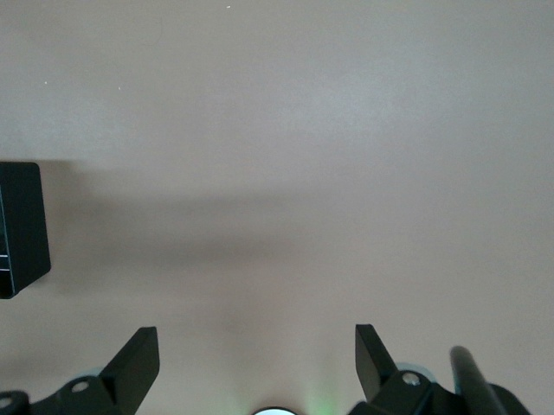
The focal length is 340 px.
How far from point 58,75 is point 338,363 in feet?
2.52

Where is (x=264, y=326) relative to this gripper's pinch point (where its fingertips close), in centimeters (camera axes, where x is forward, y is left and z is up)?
(50.8, 1.9, -17.7)

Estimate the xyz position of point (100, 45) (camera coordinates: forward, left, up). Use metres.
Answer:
(0.589, 0.317, 0.291)

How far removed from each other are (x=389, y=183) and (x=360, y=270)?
0.17 m

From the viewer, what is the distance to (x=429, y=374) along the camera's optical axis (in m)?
0.67

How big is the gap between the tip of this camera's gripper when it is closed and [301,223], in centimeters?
46.7

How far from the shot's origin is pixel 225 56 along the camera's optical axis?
579 mm

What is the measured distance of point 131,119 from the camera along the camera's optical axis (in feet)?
2.00

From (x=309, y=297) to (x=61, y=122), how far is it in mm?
575

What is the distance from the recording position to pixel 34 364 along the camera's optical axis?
2.371ft

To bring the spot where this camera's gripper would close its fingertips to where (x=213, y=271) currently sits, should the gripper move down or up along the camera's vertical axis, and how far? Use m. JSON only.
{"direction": "down", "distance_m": 0.064}

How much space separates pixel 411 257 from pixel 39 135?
737 mm

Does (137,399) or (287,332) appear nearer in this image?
(137,399)

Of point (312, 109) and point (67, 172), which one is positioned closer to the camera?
point (312, 109)

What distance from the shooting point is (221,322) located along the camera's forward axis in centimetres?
67.6

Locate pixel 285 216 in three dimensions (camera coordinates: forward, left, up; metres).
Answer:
(0.626, -0.011, -0.014)

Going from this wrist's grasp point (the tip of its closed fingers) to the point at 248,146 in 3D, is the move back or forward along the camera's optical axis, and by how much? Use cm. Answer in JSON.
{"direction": "forward", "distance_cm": 44.3}

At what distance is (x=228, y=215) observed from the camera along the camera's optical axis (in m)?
0.63

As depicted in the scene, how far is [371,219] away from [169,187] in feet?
1.25

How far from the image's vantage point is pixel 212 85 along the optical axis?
1.935ft

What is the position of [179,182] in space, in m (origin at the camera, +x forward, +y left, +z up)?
(0.627, 0.187, 0.049)

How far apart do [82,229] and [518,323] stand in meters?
0.87

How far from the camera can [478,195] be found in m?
0.60

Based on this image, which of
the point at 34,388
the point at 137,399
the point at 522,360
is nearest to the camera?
the point at 137,399

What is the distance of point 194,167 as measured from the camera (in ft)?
2.03

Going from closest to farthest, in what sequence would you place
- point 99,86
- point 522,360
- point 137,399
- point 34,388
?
point 137,399, point 99,86, point 522,360, point 34,388

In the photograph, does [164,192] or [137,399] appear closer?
[137,399]
